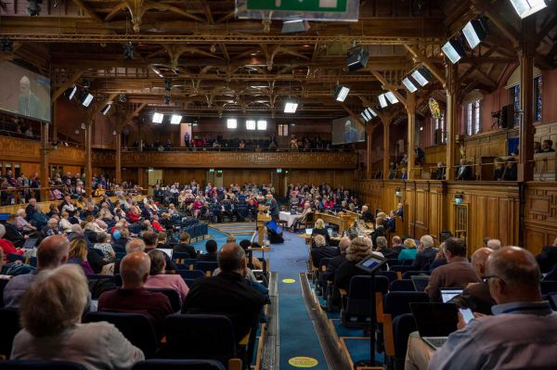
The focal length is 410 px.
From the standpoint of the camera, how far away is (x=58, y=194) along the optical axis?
1730cm

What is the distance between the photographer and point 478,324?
180cm

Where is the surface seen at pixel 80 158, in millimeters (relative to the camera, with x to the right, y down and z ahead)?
(-11911, -1618, 24750)

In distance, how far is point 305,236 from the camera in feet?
41.2

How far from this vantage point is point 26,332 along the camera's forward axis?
211 cm

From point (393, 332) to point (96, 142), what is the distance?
27.2 m

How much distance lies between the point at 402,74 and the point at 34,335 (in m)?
16.6

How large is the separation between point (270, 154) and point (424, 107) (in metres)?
10.9

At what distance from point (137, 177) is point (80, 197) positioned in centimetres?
1364

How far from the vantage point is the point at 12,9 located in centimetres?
1218

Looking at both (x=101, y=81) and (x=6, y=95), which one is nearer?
(x=6, y=95)

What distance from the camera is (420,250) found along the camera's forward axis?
7043mm

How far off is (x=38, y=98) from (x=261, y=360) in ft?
48.9

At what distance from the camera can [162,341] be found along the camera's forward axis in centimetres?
324

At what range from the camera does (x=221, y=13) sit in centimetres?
1149

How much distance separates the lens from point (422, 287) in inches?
196

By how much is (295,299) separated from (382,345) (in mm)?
3605

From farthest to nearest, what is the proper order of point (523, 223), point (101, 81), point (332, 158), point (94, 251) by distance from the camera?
point (332, 158) → point (101, 81) → point (523, 223) → point (94, 251)

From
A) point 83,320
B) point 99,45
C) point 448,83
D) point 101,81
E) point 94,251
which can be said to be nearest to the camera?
point 83,320

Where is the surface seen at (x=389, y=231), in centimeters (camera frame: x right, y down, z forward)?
(407, 170, 1512)

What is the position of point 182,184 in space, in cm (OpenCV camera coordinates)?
(-709, -7, 3039)

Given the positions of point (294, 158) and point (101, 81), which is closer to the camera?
point (101, 81)

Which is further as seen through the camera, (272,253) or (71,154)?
(71,154)
